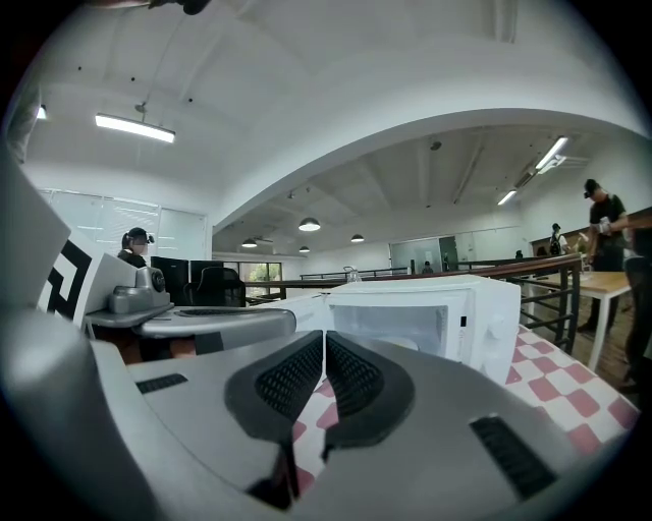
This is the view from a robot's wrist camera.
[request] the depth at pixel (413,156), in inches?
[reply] approximately 100 inches
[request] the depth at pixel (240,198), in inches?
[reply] approximately 86 inches
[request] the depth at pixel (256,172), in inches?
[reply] approximately 79 inches
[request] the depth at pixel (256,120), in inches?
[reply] approximately 77 inches
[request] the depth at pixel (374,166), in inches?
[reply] approximately 118 inches
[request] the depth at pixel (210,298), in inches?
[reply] approximately 37 inches
